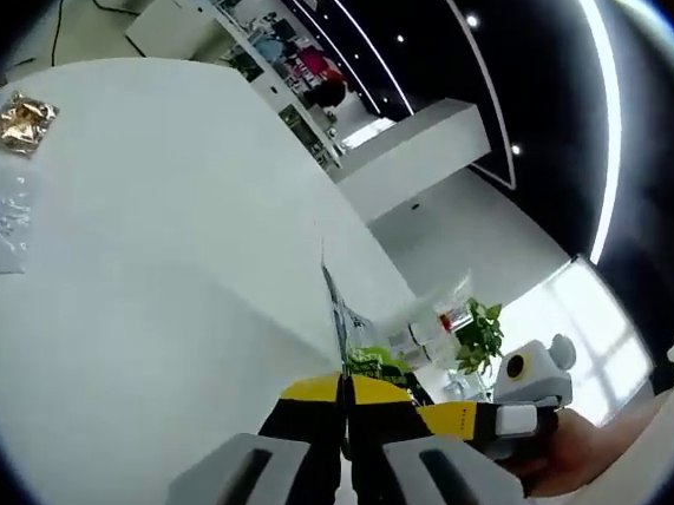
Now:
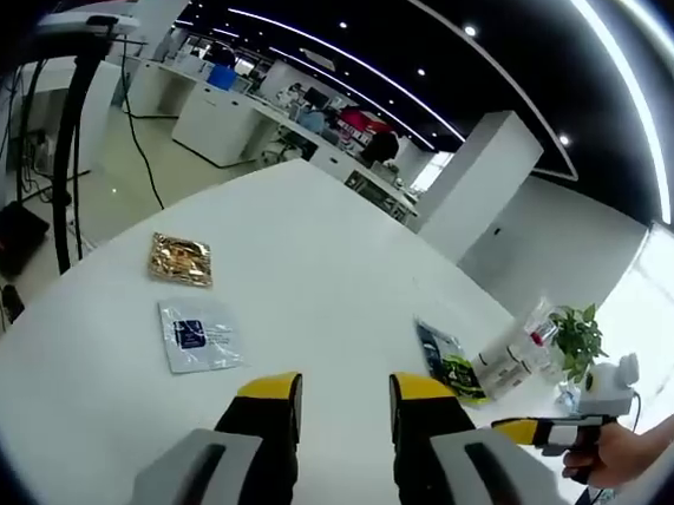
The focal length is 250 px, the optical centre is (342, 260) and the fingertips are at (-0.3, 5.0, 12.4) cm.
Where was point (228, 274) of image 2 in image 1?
[65, 146]
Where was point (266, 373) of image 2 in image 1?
[48, 291]
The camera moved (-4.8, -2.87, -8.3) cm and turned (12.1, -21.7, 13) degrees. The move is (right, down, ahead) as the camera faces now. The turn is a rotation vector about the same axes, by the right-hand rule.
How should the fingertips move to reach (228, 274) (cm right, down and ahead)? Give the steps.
Match in image 1: (65, 146)
Lens distortion: too large to triangulate
Depth: about 22.9 cm
Right of the camera: about -11.3 cm
Down from the camera: about 1.4 cm
From the fingertips = (right, down, depth) - fingertips = (-11.3, 1.4, 22.9) - (-0.3, 5.0, 12.4) = (-11.0, -3.6, 10.5) cm
Between the fingers? no
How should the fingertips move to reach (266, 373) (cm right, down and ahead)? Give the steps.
Match in image 1: (48, 291)
Lens distortion: too large to triangulate
Depth: about 17.1 cm
Right of the camera: about -5.9 cm
Down from the camera: about 8.6 cm
From the fingertips = (right, down, depth) - fingertips = (-5.9, 8.6, 17.1) - (-0.3, 5.0, 12.4) = (-5.6, 3.6, 4.7) cm
Between the fingers? no
